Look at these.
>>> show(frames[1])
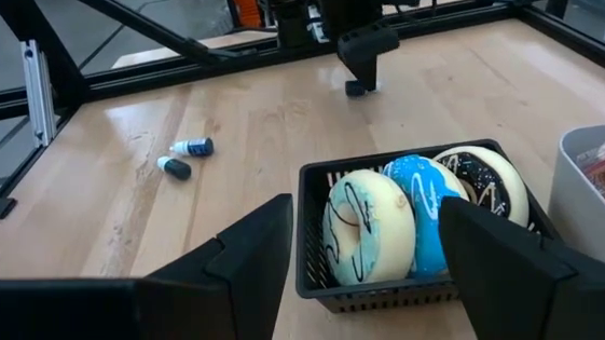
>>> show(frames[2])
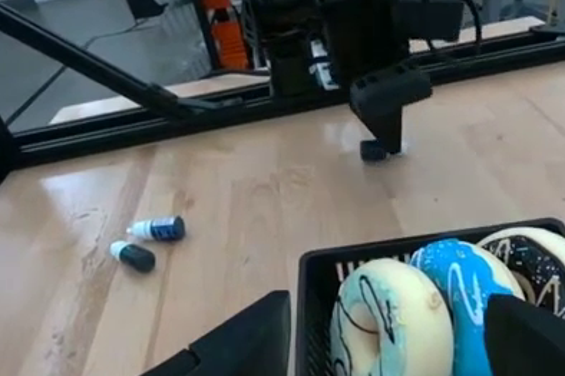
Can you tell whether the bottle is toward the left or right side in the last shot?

Left

